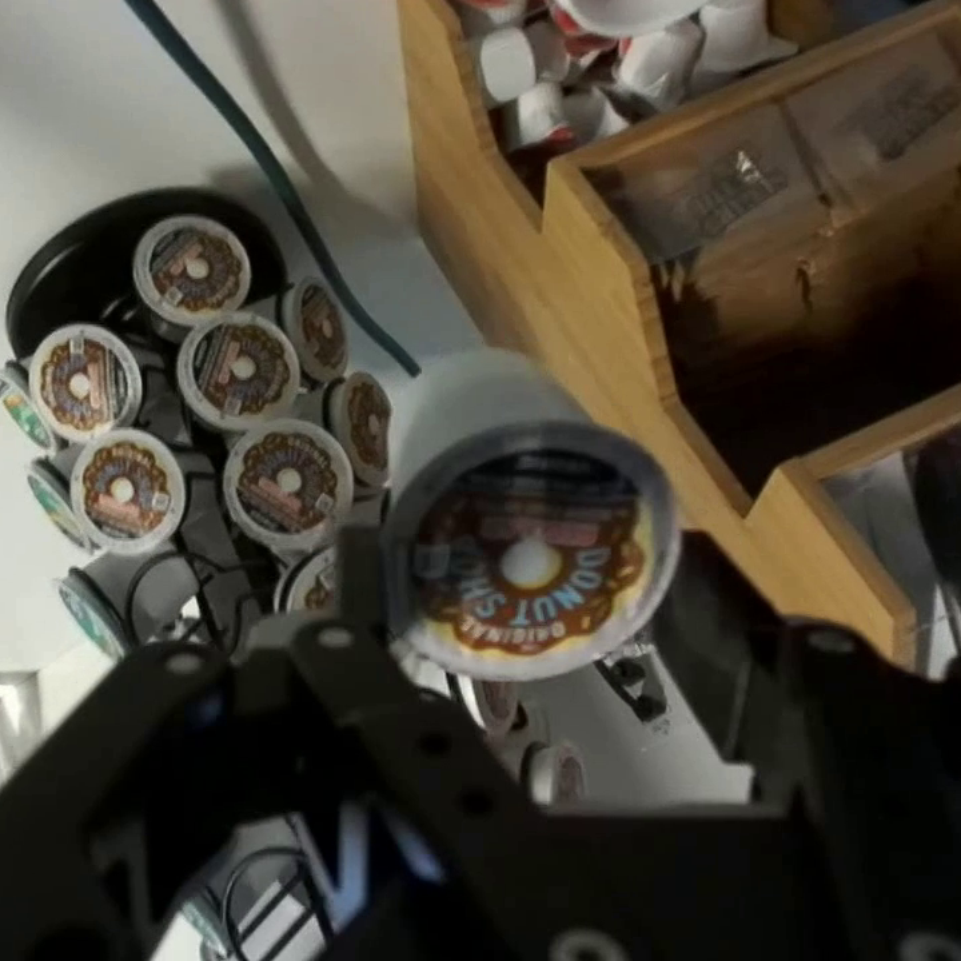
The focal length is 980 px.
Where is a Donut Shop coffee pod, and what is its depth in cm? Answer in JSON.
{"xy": [128, 478], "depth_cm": 39.1}
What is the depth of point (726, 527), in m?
0.34
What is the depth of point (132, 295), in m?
0.43
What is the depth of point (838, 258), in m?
0.39
